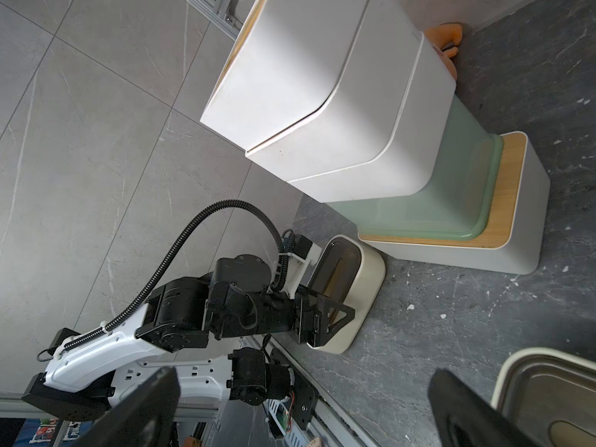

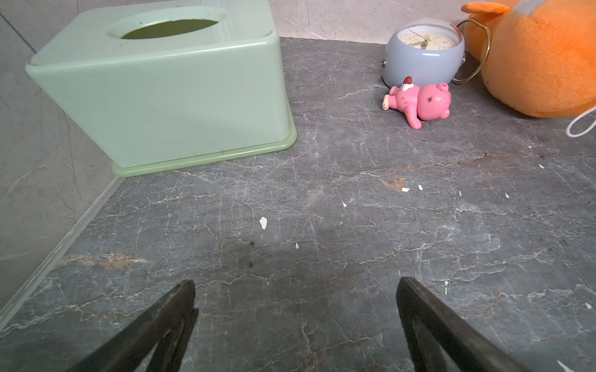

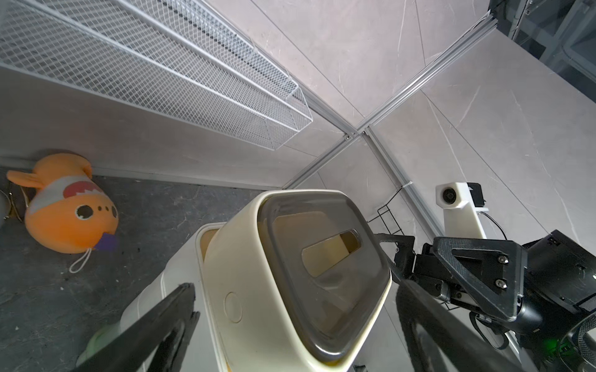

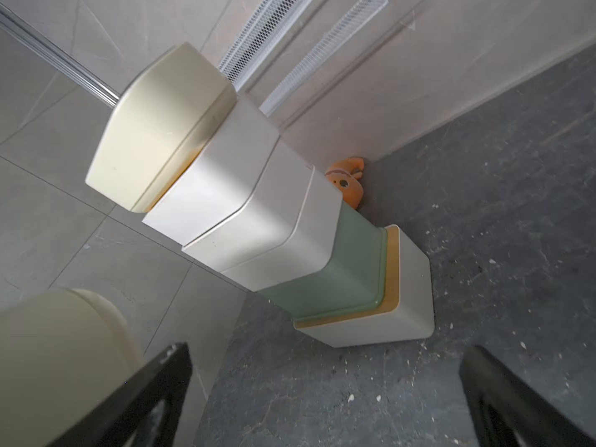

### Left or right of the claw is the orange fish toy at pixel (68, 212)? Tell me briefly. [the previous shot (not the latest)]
Left, that's it.

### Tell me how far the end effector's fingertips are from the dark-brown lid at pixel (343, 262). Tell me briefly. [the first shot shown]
38.7 cm from the fingertips.

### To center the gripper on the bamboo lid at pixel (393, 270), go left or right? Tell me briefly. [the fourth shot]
Right, no doubt.

